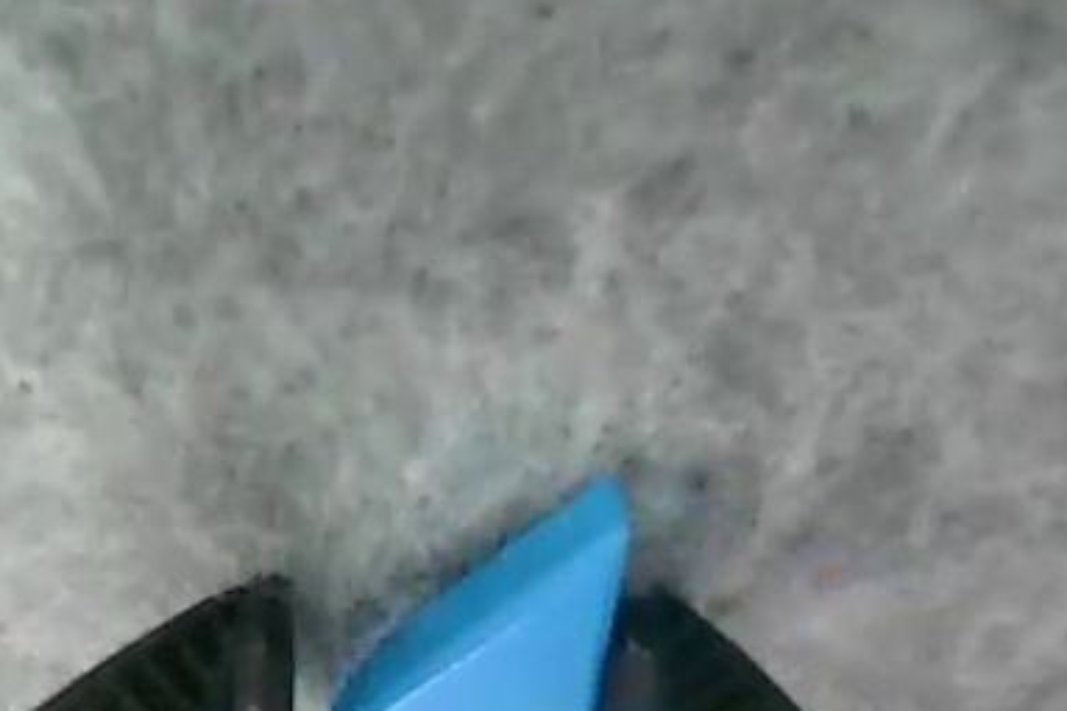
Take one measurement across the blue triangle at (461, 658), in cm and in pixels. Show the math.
Actual size ≈ 2.0 cm
Edges: (379, 643), (600, 685)
Size in pixels = √((600 − 379)² + (685 − 643)²) = 225 px
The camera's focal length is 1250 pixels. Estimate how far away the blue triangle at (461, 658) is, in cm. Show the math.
Distance from the camera = focal length × actual size ÷ size in pixels = 1250 × 2.0 ÷ 225 = 11.1 cm
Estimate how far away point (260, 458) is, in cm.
10.5
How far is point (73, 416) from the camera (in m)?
0.103
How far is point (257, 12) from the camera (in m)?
0.087
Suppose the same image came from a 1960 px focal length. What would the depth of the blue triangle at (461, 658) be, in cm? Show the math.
Distance from the camera = focal length × actual size ÷ size in pixels = 1960 × 2.0 ÷ 225 = 17.4 cm
